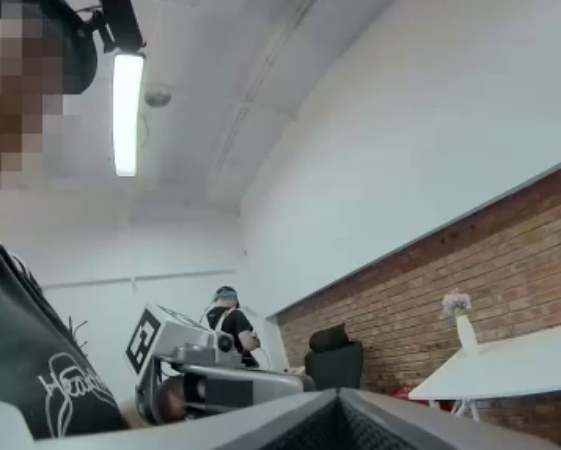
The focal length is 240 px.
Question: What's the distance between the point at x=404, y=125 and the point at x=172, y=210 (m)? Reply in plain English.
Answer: They're about 3.09m apart.

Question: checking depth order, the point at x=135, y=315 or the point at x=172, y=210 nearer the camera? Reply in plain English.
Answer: The point at x=135, y=315, I think.

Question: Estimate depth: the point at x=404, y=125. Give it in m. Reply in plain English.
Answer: Around 1.31m.

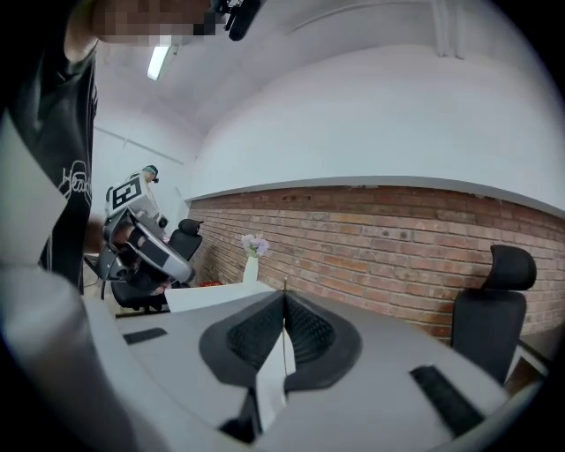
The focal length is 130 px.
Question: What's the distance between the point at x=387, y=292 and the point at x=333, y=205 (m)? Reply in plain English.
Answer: They're about 0.53m apart.

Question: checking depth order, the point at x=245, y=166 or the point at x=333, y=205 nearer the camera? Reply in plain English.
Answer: The point at x=333, y=205, I think.

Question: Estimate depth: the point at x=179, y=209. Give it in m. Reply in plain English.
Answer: Around 2.26m.

